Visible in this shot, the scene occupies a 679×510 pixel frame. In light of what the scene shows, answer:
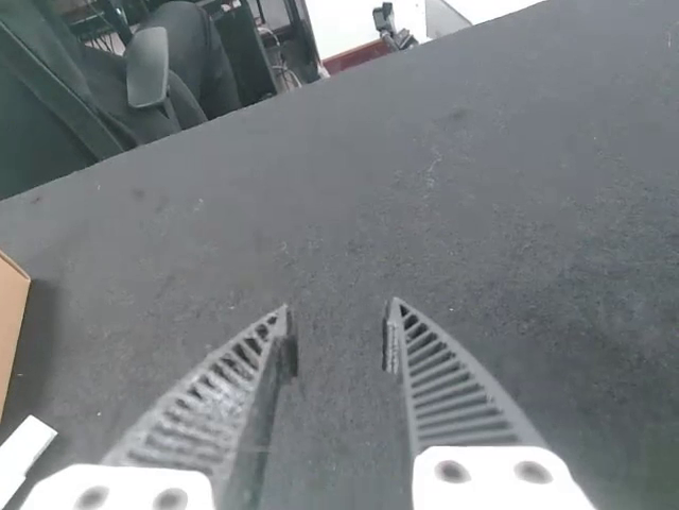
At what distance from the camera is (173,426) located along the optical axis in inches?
3.65

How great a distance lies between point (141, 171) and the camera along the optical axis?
0.381 m

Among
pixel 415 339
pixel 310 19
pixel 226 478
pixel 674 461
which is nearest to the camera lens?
pixel 226 478

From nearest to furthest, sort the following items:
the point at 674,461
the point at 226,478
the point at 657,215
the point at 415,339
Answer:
the point at 226,478, the point at 415,339, the point at 674,461, the point at 657,215

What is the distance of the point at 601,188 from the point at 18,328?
35.8 centimetres

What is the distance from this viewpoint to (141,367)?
267mm

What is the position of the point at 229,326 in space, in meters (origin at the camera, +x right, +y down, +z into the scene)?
(-0.057, 0.042, 0.269)

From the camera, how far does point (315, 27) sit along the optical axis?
1279 millimetres

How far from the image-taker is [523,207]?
10.63 inches

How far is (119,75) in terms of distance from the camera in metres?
0.704

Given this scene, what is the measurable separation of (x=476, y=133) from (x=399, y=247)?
4.02 inches

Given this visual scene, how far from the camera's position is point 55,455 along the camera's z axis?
24.6 centimetres

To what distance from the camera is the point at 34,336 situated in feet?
0.988

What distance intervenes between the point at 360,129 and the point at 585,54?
0.537 feet

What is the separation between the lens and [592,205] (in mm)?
260

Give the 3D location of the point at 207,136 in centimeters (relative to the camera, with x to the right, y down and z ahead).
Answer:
(-10.1, -9.2, 38.8)

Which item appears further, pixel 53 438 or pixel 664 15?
pixel 664 15

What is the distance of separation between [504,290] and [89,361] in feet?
0.763

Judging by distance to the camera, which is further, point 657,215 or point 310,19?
point 310,19

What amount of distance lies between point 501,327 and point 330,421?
92mm

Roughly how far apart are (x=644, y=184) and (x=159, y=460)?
274 mm

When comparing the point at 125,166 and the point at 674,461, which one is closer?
the point at 674,461

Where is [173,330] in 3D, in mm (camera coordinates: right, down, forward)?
(-91, 46, 277)
